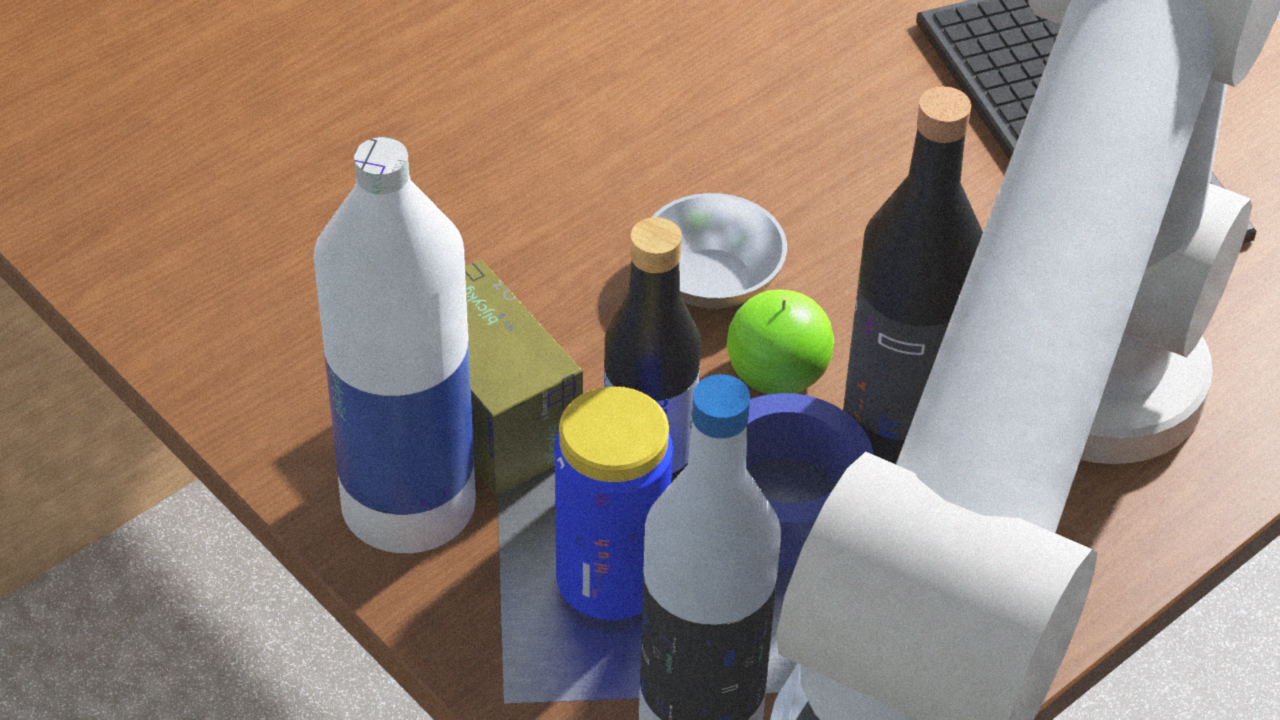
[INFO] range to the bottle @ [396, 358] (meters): 1.49
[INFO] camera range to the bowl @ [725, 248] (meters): 1.81
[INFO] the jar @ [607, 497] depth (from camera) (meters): 1.50
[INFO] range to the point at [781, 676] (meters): 1.57
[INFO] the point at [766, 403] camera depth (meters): 1.66
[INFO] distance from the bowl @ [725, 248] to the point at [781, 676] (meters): 0.37
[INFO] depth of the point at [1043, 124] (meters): 1.30
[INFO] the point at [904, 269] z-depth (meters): 1.54
